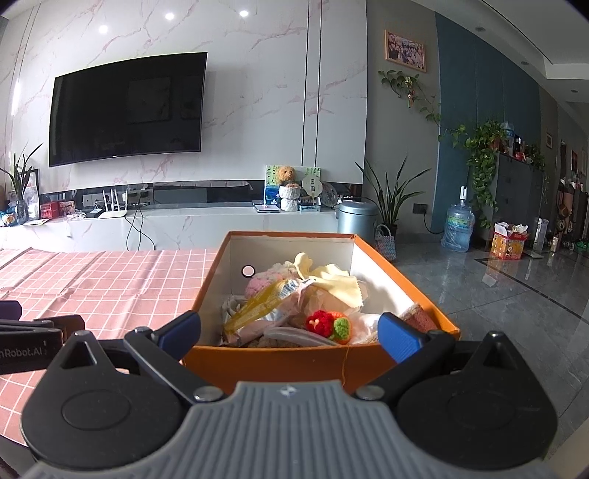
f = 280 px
How far is the spot at 465,191 away from the spot at 419,146, in feet? No need to be exact.
Answer: Around 2 ft
Which sits further from the lens, the spot at 68,143 or the spot at 164,259?
Answer: The spot at 68,143
Tell me how far into the scene the spot at 326,205 sits, measured from the camera. [feet] No need to be exact.
Answer: Around 6 ft
How far does the spot at 110,62 lie from the point of view of this shot, in feet? No need to be exact.
Answer: Around 4 ft
Give me the range from the camera to the spot at 465,191. [feet] No need to be exact.
Answer: Around 7 ft
